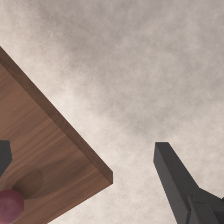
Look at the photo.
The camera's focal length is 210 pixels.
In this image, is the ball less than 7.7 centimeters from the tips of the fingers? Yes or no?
No
